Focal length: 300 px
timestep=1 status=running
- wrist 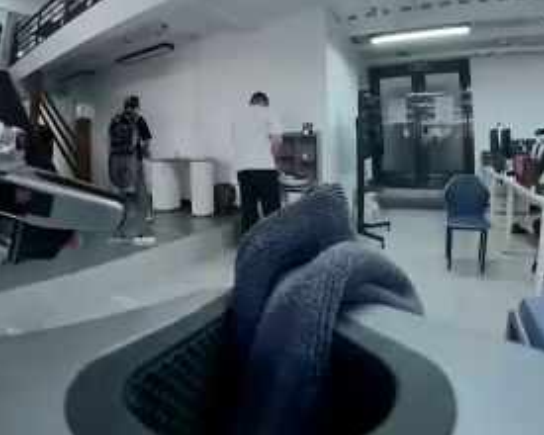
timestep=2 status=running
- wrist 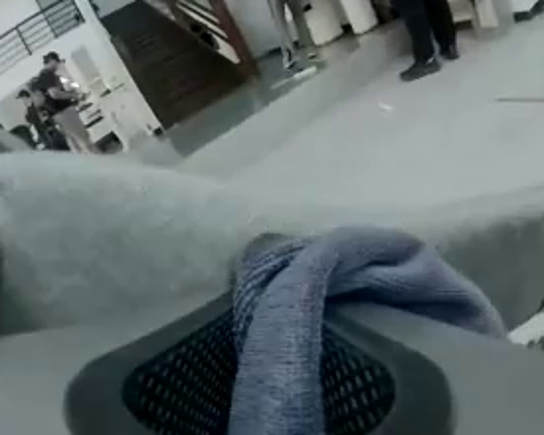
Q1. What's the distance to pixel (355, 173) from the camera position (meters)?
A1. 1.40

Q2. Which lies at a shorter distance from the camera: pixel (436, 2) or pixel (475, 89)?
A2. pixel (475, 89)

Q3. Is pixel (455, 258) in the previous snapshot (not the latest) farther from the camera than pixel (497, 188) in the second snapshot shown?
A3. Yes

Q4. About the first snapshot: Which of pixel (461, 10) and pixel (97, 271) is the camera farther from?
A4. pixel (461, 10)

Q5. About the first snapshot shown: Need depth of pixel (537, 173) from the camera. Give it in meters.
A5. 1.70

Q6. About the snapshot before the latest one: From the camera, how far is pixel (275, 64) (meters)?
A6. 3.23

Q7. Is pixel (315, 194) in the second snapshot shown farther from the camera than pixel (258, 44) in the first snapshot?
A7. No

